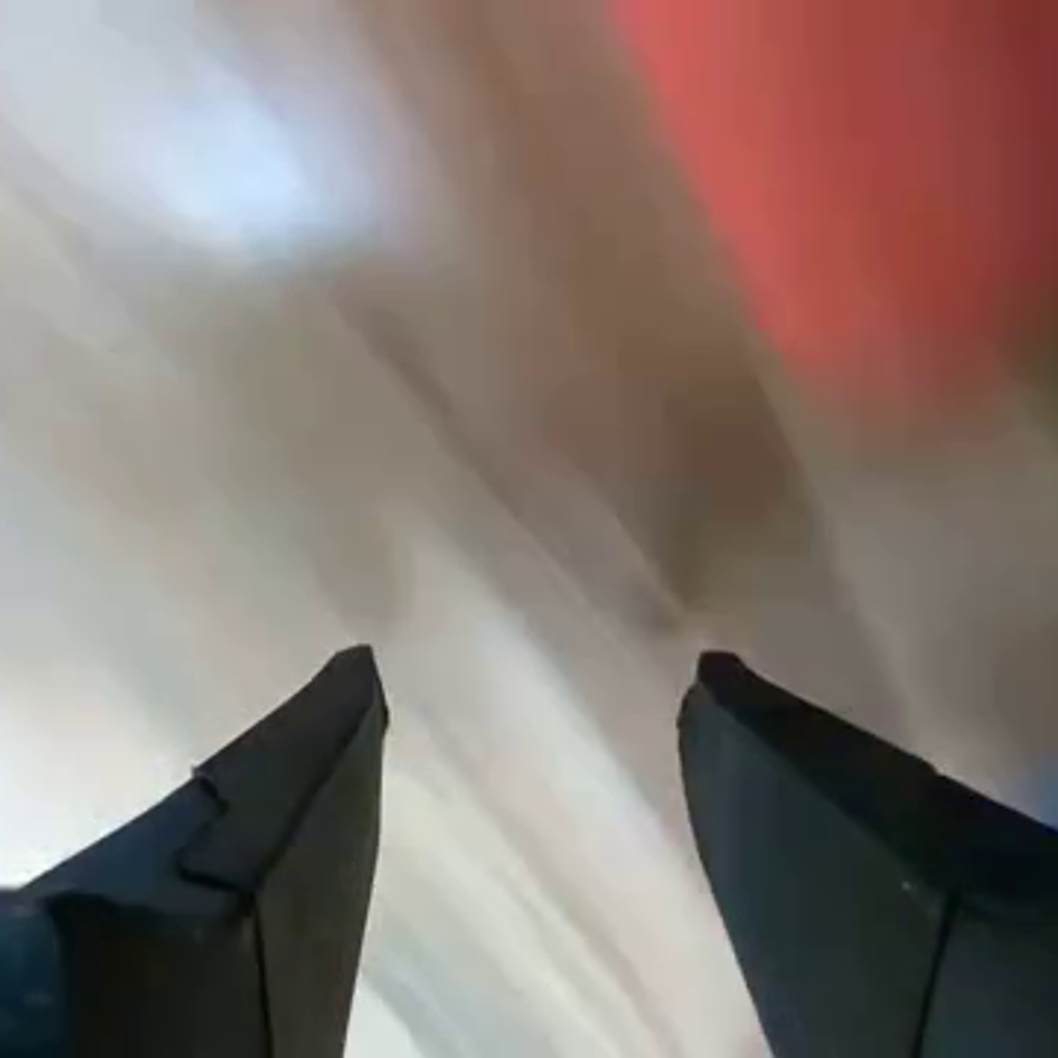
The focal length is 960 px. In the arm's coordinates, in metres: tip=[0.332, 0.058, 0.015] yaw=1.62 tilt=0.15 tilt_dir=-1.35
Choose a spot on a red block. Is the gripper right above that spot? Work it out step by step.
Red block: at (871, 177)
Going straight down, the gripper lands at: (531, 665)
Offset right in the image ~ 0.032 m
Offset up in the image ~ 0.057 m
Image right, in the arm's axes = (cos(yaw), sin(yaw)) = (cos(1.62), sin(1.62)) = (-0.049, 0.999)
Image up, in the arm's axes = (-sin(yaw), cos(yaw)) = (-0.999, -0.049)
Move = offset right * image right + offset up * image up = 0.032 * (-0.049, 0.999) + 0.057 * (-0.999, -0.049) = (-0.059, 0.029) m
New position = tip + move = (0.332, 0.058) + (-0.059, 0.029) = (0.273, 0.087) m
Length of the move = sqrt((-0.059)**2 + 0.029**2) = 0.066 m
Lined up (within 0.02 m)? 0.066 >= 0.02, so no
